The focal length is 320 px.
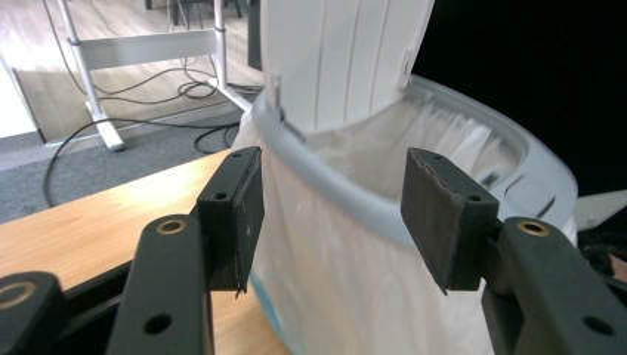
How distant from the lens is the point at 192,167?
54.3 cm

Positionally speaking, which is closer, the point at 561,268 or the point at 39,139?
the point at 561,268

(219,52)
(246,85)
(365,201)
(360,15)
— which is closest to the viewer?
(365,201)

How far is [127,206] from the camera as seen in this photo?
46.0 centimetres

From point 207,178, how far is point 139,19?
120.55 inches

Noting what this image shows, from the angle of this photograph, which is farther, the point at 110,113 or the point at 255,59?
the point at 255,59

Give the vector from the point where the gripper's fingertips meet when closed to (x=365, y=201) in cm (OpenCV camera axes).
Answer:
(1.6, 1.0, 4.8)

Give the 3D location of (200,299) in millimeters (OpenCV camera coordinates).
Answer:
(-20, 21, 55)

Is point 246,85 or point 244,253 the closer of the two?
point 244,253

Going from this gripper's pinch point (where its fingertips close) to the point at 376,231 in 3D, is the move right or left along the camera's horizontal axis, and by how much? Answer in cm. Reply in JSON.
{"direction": "right", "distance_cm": 2.0}

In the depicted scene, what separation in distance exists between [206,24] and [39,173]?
73.50 inches

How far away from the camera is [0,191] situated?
4.120 feet

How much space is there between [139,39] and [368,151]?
5.912ft

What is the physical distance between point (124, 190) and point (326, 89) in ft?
1.282

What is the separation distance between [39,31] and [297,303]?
3339mm

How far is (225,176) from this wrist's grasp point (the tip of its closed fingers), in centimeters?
4.1

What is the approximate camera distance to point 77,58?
59.75 inches

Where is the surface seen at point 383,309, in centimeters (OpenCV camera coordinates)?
(3.8, 7.1, 17.2)

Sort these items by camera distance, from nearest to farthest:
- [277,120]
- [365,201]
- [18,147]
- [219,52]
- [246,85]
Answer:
[365,201] < [277,120] < [18,147] < [219,52] < [246,85]

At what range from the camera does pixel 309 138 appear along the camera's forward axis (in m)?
0.257

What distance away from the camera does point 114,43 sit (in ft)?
5.247

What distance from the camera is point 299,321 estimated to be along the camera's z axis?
25.2 cm

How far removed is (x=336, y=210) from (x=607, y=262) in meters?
0.351

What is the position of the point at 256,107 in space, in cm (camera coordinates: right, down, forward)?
(-4.0, -4.9, 22.3)

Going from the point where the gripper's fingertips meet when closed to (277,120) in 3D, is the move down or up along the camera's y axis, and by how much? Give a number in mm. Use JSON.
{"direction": "up", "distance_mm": 39}

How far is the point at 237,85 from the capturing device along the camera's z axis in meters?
2.212

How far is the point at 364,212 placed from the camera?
0.157 m
